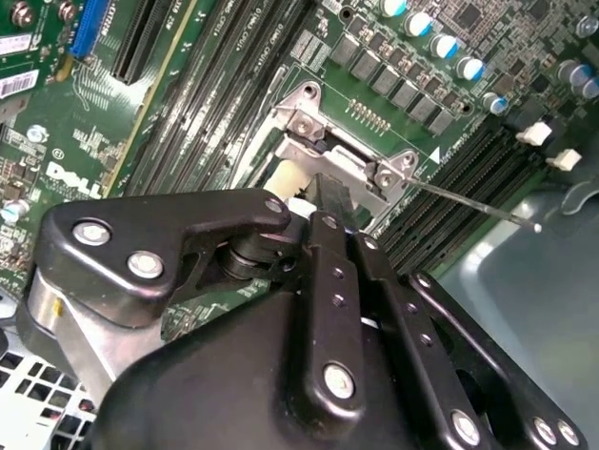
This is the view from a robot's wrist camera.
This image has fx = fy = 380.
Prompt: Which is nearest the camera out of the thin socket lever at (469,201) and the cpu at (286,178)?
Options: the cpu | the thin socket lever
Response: the thin socket lever

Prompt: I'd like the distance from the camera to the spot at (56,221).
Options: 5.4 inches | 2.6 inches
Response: 2.6 inches

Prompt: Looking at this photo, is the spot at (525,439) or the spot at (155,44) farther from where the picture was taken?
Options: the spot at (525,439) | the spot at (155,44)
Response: the spot at (155,44)

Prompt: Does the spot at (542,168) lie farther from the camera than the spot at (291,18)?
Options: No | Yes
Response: Yes

